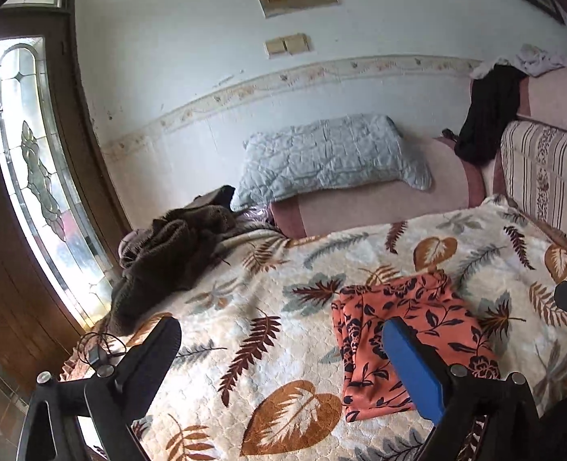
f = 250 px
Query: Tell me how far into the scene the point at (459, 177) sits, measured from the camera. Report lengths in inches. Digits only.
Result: 27.5
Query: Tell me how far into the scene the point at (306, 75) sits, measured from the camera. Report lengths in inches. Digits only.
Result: 34.4
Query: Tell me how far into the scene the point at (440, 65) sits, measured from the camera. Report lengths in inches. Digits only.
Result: 29.6
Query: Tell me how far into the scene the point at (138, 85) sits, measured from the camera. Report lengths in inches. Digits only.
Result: 36.2
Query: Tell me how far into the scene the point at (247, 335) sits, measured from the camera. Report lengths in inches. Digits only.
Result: 17.6
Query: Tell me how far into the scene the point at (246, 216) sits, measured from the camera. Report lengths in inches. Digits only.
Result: 35.7
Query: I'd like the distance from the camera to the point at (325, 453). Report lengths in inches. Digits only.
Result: 8.7
